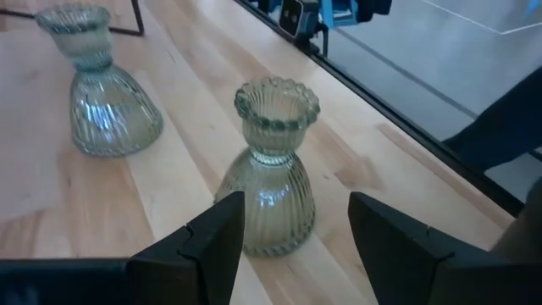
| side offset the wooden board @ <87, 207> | 13.0 centimeters to the left |
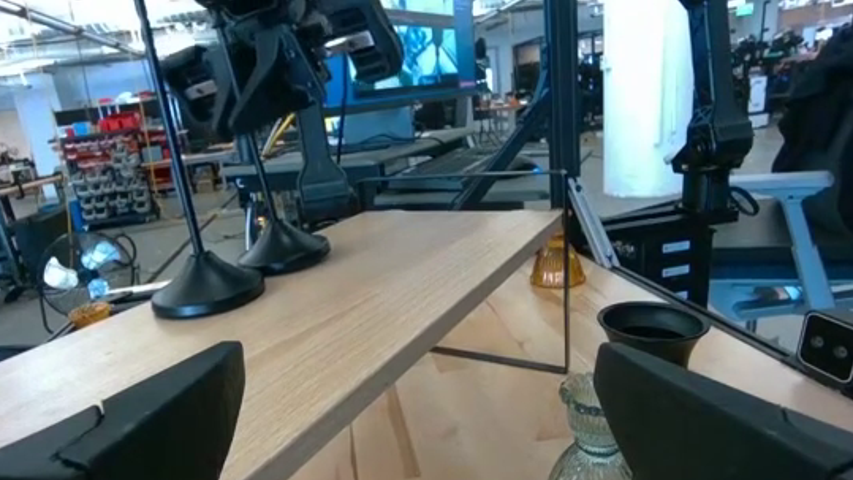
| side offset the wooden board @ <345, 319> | 2.6 centimeters to the left |
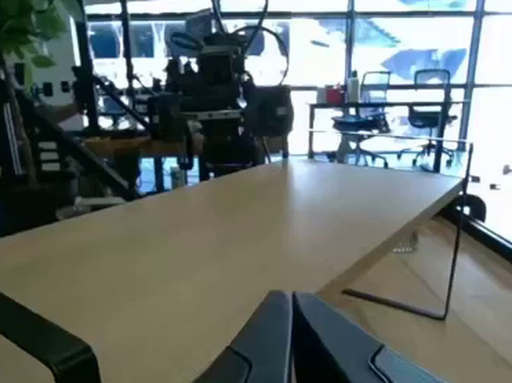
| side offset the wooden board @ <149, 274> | 6.4 centimeters to the left |
